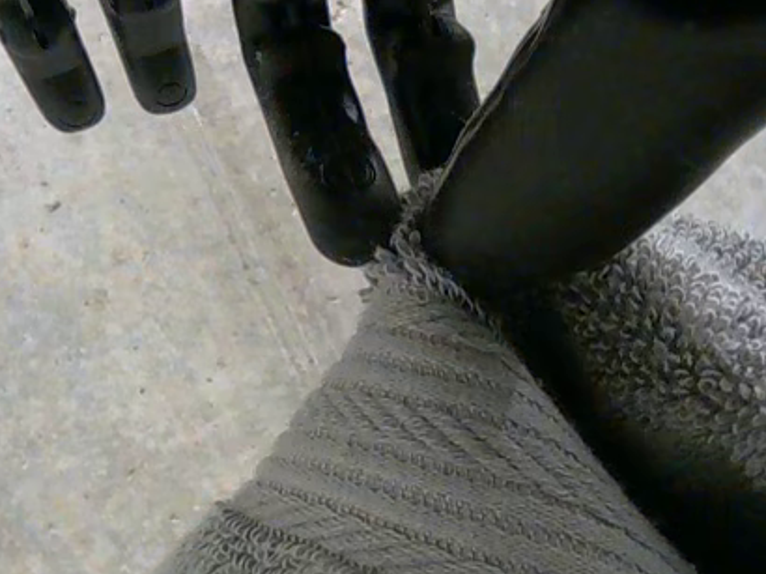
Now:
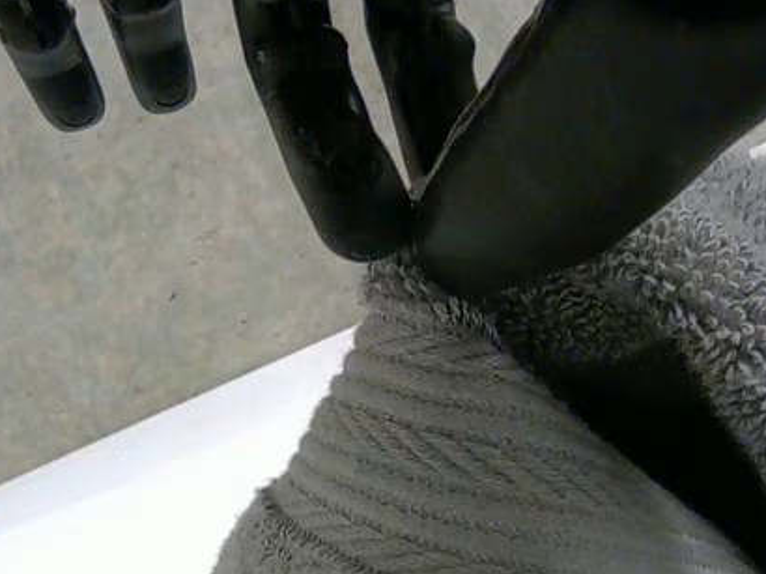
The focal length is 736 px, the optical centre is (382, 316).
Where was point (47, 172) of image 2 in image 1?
[29, 546]
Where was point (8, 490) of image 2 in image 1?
out of view
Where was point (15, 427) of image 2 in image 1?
out of view
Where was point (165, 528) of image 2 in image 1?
out of view
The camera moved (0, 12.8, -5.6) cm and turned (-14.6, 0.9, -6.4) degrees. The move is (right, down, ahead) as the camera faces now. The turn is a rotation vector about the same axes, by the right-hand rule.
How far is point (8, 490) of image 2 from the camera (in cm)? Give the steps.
Same point in image 1: out of view, so can't triangulate
Estimated depth ~ 65.7 cm
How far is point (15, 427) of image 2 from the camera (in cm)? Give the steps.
Same point in image 1: out of view, so can't triangulate
Estimated depth ~ 68.0 cm
